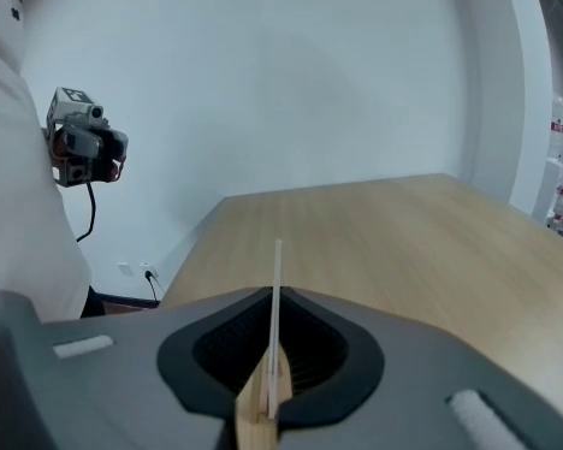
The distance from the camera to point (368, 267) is 32.8 cm.
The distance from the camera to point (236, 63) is 45.8 cm.
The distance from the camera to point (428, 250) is 33.3 cm.
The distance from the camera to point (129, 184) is 64.0 cm.
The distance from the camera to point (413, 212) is 46.6 cm.
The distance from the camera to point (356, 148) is 61.8 cm.
